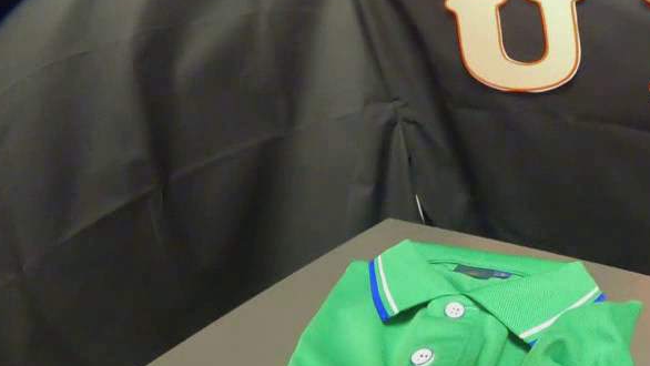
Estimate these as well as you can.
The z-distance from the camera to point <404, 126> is 105.8cm.
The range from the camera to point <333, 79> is 98.2cm.
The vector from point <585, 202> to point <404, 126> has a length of 56.1cm.
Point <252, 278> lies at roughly 89.6cm from the camera.
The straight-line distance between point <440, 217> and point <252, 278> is 59.2cm.
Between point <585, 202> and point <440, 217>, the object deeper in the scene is point <440, 217>.
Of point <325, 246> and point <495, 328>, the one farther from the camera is point <325, 246>.
